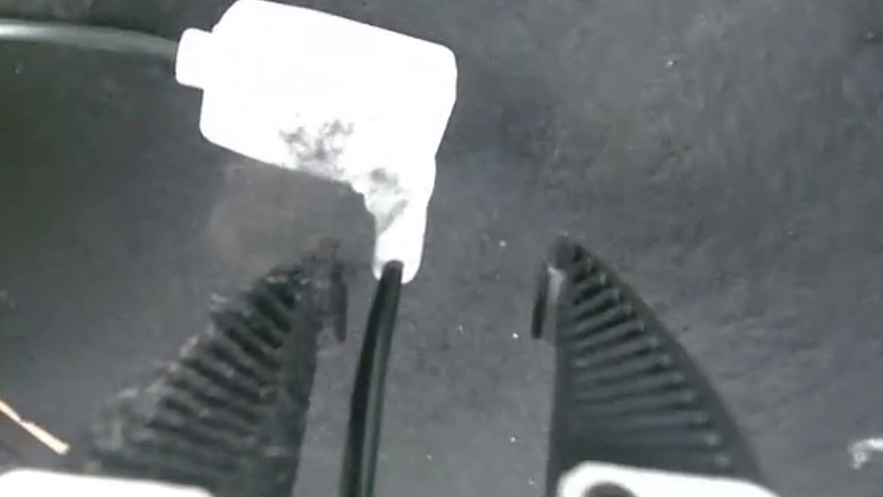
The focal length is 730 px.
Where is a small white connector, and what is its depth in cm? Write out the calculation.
Pixel: (326, 96)
Opposite edges: (202, 107), (435, 165)
Size in the image = √((435 − 202)² + (165 − 107)²) = 240 px
True size ≈ 5.5 cm
Distance = focal length × true size ÷ size in the image = 730 × 5.5 ÷ 240 = 16.7 cm
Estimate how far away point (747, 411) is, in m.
0.206
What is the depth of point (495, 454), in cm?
22.2
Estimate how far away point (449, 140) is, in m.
0.169
